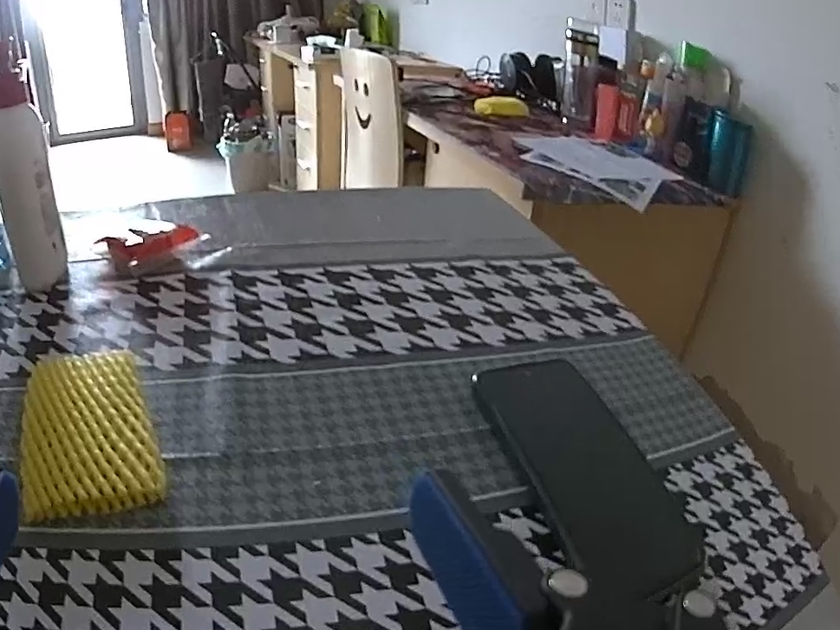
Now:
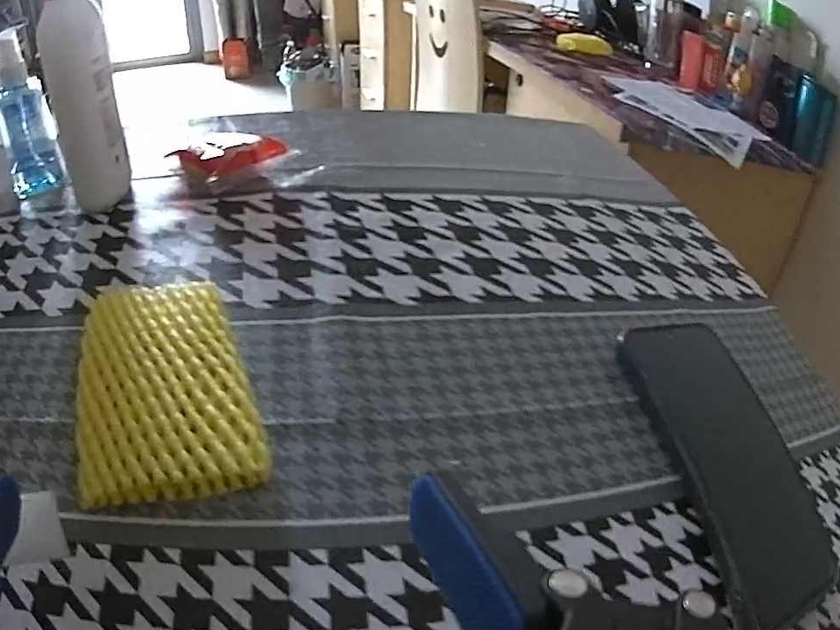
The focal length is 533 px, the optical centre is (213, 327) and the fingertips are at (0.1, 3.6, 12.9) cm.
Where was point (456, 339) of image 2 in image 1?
[327, 388]
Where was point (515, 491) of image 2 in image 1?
[368, 503]
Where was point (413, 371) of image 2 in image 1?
[287, 415]
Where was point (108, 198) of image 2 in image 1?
[47, 280]
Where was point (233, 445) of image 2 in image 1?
[138, 472]
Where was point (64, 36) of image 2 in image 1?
[11, 142]
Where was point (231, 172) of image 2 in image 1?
[149, 256]
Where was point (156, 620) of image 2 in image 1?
[80, 601]
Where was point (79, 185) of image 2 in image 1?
[22, 268]
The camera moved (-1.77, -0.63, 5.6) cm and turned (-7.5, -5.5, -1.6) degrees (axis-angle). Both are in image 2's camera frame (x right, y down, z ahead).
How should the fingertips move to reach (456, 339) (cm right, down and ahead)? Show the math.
Same point in image 1: (327, 388)
Lens distortion: too large to triangulate
Depth ≈ 20.1 cm
Right of the camera ≈ 9.9 cm
Down from the camera ≈ 0.5 cm
Offset = (right, down, depth) − fingertips = (9.9, 0.5, 20.1) − (0.1, 3.6, 12.9) = (9.8, -3.1, 7.2) cm
Would the fingertips close on that exact spot? no
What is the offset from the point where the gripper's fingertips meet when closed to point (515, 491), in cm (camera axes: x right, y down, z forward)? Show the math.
Same point in image 1: (368, 503)
Lens distortion: too large to triangulate
Depth ≈ 14.7 cm
Right of the camera ≈ 9.8 cm
Down from the camera ≈ 5.3 cm
Offset = (right, down, depth) − fingertips = (9.8, 5.3, 14.7) − (0.1, 3.6, 12.9) = (9.7, 1.7, 1.8) cm
Would the fingertips close on that exact spot? no
